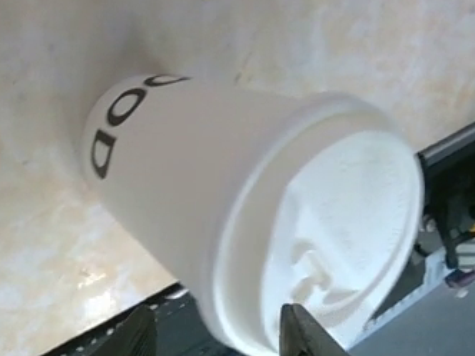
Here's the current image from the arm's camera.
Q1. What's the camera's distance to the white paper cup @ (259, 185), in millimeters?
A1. 173 millimeters or so.

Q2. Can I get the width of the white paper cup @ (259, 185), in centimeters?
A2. Close to 8.1 centimeters.

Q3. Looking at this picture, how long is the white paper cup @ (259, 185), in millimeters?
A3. close to 115 millimeters

